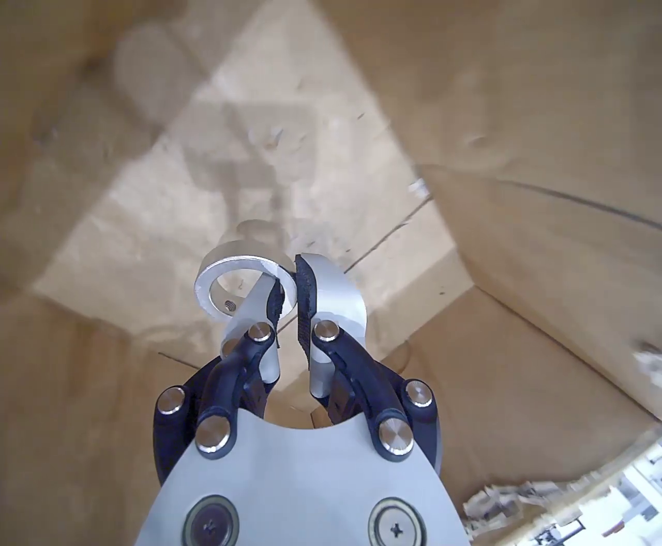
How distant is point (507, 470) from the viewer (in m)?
0.159

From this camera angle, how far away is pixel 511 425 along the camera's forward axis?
0.177 m

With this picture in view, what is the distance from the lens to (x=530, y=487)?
14.3cm

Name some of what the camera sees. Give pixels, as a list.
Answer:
- silver metal ring (223, 282)
- box floor (154, 206)

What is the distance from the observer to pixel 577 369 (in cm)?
17.0

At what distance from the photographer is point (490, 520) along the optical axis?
0.472ft
